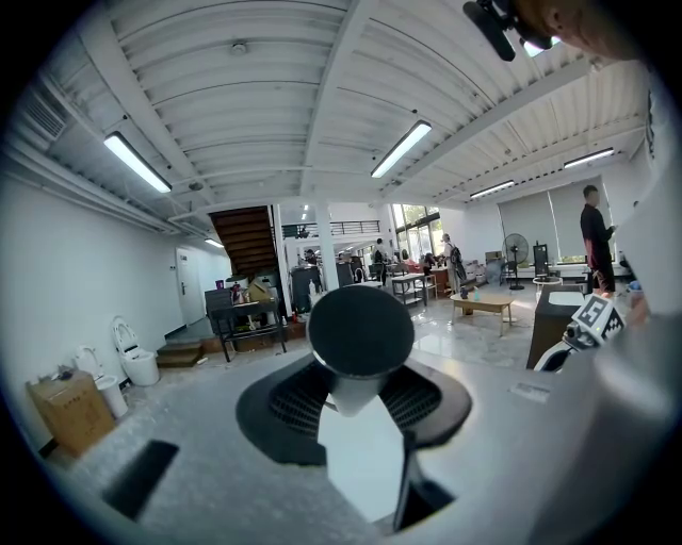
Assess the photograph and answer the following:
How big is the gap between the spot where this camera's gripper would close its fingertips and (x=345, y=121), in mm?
2260

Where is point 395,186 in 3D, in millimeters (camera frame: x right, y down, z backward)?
(1043, -1742, -3060)

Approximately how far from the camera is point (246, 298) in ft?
8.211

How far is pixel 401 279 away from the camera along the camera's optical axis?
3454 mm

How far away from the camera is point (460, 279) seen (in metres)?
3.711

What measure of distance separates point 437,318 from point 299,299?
2.663 metres

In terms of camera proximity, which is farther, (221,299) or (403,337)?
(221,299)

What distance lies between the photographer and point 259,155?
70.27 inches

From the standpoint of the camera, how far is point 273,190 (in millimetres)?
2698

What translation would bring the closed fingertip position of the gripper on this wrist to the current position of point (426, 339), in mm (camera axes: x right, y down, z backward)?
(1179, 960, -2003)

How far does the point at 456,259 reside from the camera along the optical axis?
3.748 m

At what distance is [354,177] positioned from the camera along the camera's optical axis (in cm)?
284.2

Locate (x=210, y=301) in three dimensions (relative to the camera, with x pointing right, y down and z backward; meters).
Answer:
(-2.464, 0.579, -2.404)

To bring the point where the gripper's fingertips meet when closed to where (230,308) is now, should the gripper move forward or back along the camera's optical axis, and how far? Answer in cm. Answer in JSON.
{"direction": "forward", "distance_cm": 193.8}

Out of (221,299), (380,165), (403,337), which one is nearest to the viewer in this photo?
(403,337)

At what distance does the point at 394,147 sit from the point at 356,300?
2281mm

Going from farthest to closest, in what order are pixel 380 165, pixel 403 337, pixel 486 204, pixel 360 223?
pixel 360 223 → pixel 486 204 → pixel 380 165 → pixel 403 337

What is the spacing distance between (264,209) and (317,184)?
130.5 centimetres

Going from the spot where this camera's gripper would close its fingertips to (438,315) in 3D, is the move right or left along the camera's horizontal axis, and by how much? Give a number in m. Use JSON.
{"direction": "right", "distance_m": 1.813}

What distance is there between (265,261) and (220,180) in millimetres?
2584

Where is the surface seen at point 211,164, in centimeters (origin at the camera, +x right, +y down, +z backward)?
(-186.2, -147.3, -160.6)

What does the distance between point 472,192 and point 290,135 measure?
15.763 ft

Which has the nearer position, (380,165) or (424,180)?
(380,165)

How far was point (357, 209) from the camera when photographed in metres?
6.492

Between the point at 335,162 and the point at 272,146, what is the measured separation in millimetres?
994

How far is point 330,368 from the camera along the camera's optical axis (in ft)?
0.211

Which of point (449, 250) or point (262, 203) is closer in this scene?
point (262, 203)
